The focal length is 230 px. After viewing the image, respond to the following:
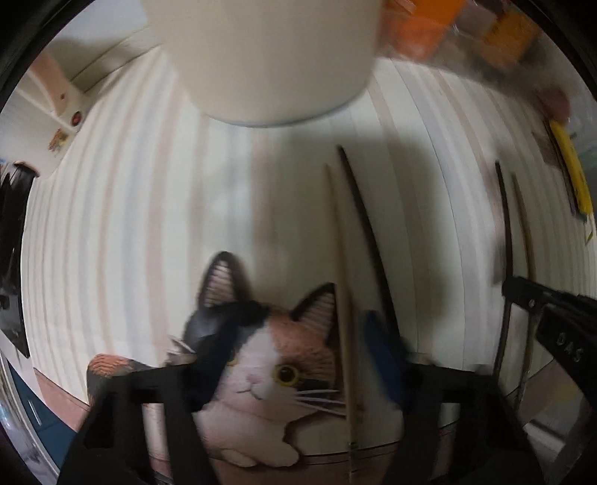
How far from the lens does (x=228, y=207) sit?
0.474 ft

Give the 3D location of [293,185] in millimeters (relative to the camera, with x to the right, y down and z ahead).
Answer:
(-6, -44, 145)

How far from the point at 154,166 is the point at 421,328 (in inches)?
9.26

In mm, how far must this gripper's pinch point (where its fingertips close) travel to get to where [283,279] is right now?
25

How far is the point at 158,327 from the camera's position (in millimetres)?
138

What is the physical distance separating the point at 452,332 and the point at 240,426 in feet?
0.539

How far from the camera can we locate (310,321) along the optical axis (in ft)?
0.444

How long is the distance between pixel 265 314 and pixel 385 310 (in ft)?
0.244

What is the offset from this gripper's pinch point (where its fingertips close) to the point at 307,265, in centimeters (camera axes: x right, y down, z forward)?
(0.3, -2.8, 0.8)

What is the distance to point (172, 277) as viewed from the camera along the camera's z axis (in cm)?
14.1

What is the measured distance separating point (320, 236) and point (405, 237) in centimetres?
5.5

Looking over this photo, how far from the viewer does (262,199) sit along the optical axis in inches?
5.68

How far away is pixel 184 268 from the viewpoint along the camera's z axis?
0.141 meters

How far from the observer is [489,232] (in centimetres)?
13.7

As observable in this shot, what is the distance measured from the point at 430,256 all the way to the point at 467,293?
0.137 ft

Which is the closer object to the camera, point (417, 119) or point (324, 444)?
point (324, 444)

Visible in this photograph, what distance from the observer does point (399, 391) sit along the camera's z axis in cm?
7.0

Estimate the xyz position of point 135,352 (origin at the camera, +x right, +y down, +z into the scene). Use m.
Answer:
(-0.134, 0.079, 0.136)

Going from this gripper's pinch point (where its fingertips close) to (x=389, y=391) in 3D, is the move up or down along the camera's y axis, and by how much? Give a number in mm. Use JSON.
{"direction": "down", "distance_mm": 21}

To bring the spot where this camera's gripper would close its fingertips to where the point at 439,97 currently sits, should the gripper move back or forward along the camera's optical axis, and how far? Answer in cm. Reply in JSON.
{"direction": "forward", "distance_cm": 2.1}

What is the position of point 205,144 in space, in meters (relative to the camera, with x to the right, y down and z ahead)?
(-0.075, -0.084, 0.151)

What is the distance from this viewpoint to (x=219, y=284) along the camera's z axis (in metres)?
0.139

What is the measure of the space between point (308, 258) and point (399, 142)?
0.359 ft
